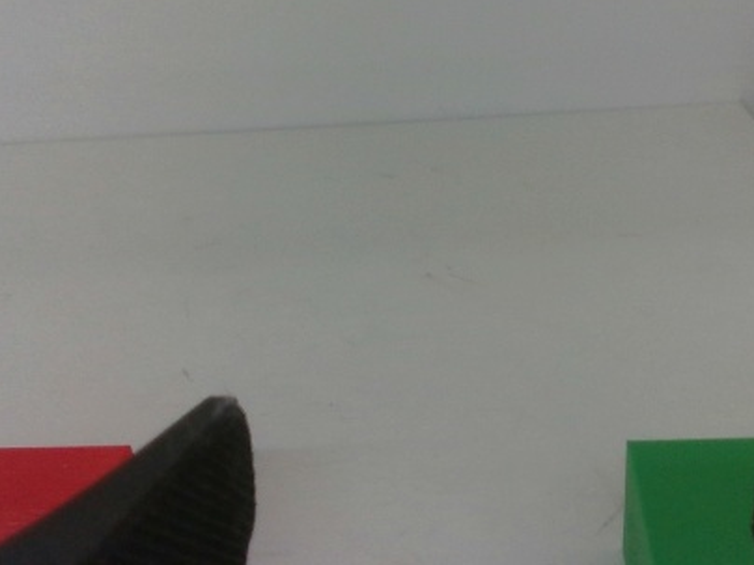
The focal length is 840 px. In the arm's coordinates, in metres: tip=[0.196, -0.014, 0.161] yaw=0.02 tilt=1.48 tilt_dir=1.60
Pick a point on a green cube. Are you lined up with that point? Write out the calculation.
Green cube: at (691, 495)
Where the gripper would land if lowered straight down: below the image
Gap right in the image ~ 0.054 m
Gap up in the image ~ 0.098 m
Image right, in the arm's axes = (cos(yaw), sin(yaw)) = (cos(0.02), sin(0.02)) = (1.000, 0.020)
Image up, in the arm's axes = (-sin(yaw), cos(yaw)) = (-0.020, 1.000)
Move = gap right * image right + gap up * image up = 0.054 * (1.000, 0.020) + 0.098 * (-0.020, 1.000) = (0.052, 0.099) m
Goal = tip + move = (0.196, -0.014) + (0.052, 0.099) = (0.248, 0.085) m
Distance to move = sqrt(0.052**2 + 0.099**2) = 0.112 m
Lined up (within 0.02 m)? 0.112 >= 0.02, so no
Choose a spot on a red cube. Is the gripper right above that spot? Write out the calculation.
Red cube: at (25, 500)
Where the gripper would land if lowered straight down: below the image
Gap right in the image ~ -0.145 m
Gap up in the image ~ 0.101 m
Image right, in the arm's axes = (cos(yaw), sin(yaw)) = (cos(0.02), sin(0.02)) = (1.000, 0.020)
Image up, in the arm's axes = (-sin(yaw), cos(yaw)) = (-0.020, 1.000)
Move = gap right * image right + gap up * image up = -0.145 * (1.000, 0.020) + 0.101 * (-0.020, 1.000) = (-0.147, 0.098) m
Goal = tip + move = (0.196, -0.014) + (-0.147, 0.098) = (0.049, 0.084) m
Distance to move = sqrt((-0.147)**2 + 0.098**2) = 0.177 m
Lined up (within 0.02 m)? 0.177 >= 0.02, so no
